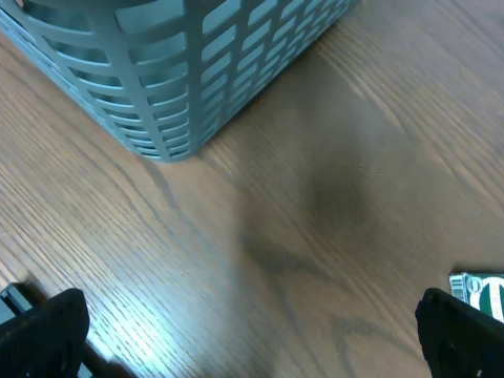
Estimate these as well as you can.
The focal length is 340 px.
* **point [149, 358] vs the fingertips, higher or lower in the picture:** lower
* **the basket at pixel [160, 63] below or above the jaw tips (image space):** above
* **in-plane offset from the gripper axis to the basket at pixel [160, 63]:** 4 cm left / 5 cm up
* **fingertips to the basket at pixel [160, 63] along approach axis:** 11 cm
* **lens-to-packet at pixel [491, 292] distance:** 33 cm
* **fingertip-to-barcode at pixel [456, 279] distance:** 33 cm
